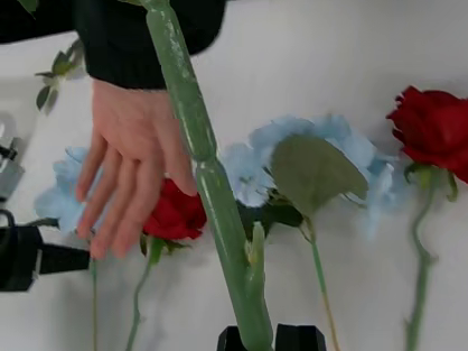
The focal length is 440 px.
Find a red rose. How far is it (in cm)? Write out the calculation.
Pixel: (442, 130)
Edge pixels: (437, 166), (446, 93)
Size in the image = √((446 - 437)² + (166 - 93)²) = 74 px
Real size ≈ 5.9 cm
Depth = focal length × real size / size in the image = 440 × 5.9 / 74 = 35.1 cm
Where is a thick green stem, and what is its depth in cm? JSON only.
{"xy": [424, 259], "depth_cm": 36.7}
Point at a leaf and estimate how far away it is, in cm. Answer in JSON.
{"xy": [308, 175], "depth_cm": 36.1}
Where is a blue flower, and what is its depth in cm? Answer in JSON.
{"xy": [249, 179], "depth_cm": 37.8}
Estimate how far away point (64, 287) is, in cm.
55.8
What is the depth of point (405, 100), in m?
0.367
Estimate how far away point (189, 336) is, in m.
0.447
